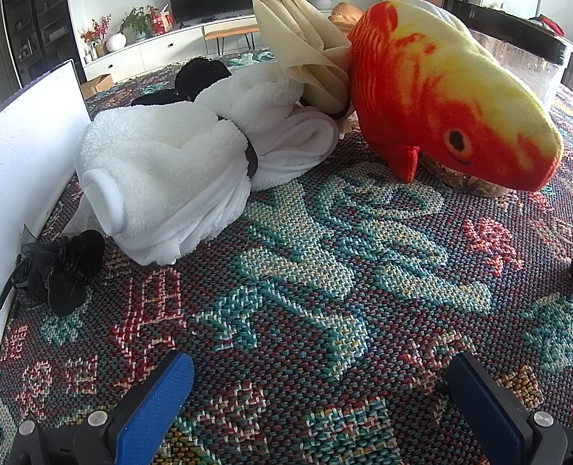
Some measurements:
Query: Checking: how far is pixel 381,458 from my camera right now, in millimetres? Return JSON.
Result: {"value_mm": 79}
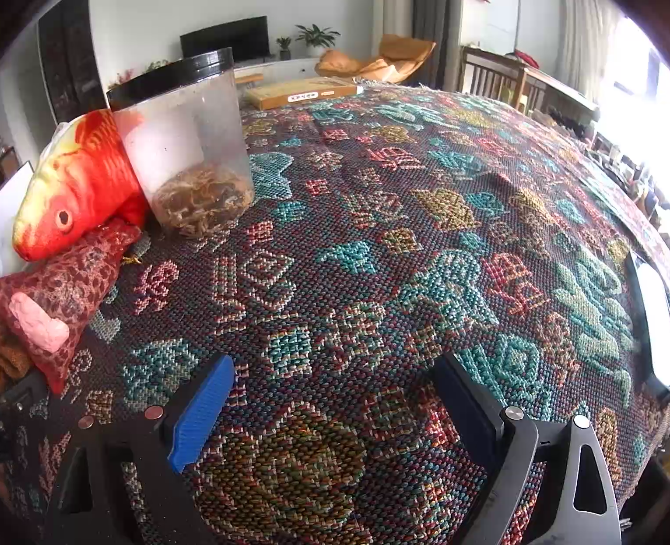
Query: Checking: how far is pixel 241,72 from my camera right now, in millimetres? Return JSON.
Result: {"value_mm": 1943}
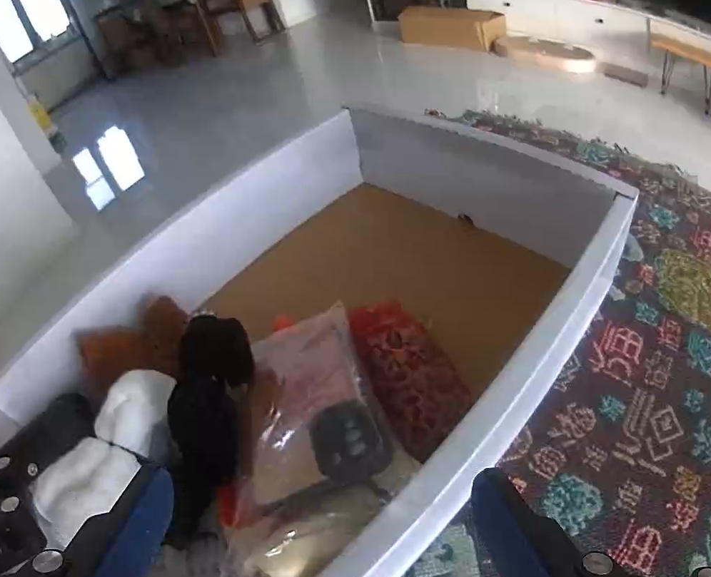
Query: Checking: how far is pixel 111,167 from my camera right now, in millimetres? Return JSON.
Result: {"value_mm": 2155}
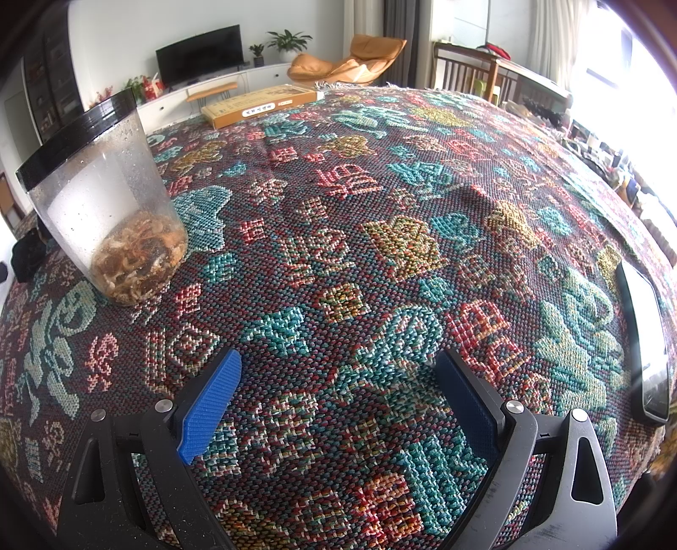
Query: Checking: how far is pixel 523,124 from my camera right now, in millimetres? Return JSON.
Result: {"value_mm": 400}
